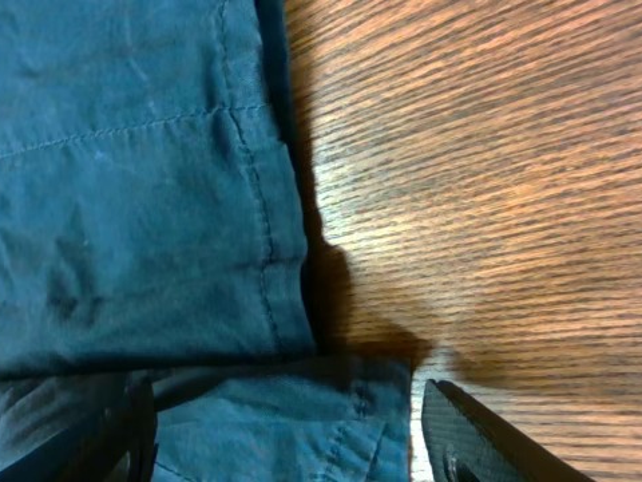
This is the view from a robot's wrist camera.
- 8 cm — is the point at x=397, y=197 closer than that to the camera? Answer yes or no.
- No
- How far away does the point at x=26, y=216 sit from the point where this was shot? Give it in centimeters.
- 15.2 cm
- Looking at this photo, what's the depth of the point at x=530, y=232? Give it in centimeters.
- 8.9 cm
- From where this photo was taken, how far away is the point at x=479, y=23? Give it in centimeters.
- 8.3 cm
